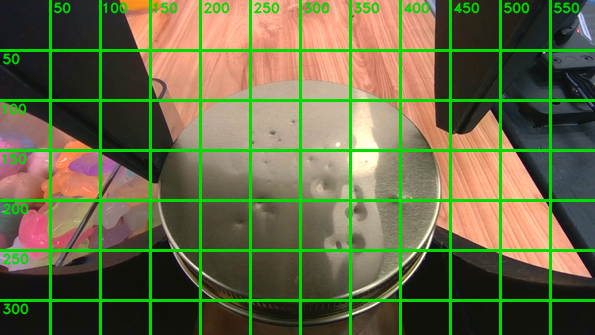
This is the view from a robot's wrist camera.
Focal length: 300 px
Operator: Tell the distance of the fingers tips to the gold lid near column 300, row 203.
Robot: 7.1 centimeters from the fingertips.
